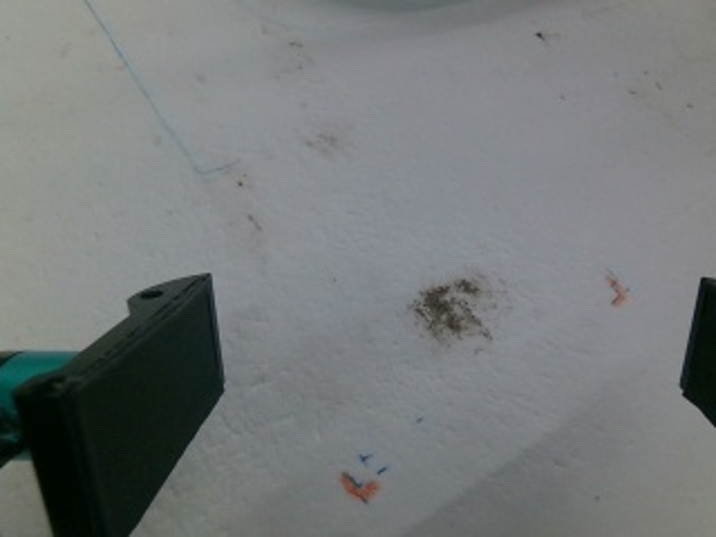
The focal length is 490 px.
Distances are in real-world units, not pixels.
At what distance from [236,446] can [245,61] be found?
0.464ft

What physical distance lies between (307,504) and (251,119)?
0.12m

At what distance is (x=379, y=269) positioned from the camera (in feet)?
0.47

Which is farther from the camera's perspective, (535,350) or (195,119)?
(195,119)

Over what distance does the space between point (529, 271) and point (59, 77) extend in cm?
17.1

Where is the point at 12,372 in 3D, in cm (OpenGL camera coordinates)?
(-4.9, -1.5, -7.4)

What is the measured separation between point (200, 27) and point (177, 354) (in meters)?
0.16

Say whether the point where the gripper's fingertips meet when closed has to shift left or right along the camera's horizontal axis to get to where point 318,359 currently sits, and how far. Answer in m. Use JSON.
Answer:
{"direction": "left", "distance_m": 0.030}

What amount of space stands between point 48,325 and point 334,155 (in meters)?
0.10

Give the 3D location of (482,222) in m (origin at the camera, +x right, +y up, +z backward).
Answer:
(0.041, 0.015, -0.158)

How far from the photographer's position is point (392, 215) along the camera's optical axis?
0.16 m

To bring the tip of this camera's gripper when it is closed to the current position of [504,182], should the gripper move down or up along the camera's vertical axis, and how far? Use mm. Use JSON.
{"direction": "up", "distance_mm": 38}

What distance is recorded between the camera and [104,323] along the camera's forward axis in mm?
129

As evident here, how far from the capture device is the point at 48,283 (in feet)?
0.44

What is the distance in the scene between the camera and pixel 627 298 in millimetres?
147

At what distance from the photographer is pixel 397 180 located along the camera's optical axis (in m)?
0.16

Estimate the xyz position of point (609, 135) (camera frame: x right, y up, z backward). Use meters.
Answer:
(0.102, 0.054, -0.188)

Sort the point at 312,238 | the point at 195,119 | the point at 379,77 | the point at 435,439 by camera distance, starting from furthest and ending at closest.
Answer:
the point at 379,77, the point at 195,119, the point at 312,238, the point at 435,439

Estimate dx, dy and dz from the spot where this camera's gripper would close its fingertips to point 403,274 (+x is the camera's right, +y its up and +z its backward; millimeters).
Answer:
(-6, 6, -32)

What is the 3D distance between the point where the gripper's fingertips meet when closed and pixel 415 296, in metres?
0.03

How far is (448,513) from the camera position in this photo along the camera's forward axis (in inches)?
4.36

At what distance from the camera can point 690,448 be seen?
0.12 meters

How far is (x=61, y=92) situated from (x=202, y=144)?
5.1 cm

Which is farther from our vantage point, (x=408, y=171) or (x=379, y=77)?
(x=379, y=77)

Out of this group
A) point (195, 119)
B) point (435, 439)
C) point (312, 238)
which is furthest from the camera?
point (195, 119)

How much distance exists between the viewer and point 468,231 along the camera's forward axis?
155 mm
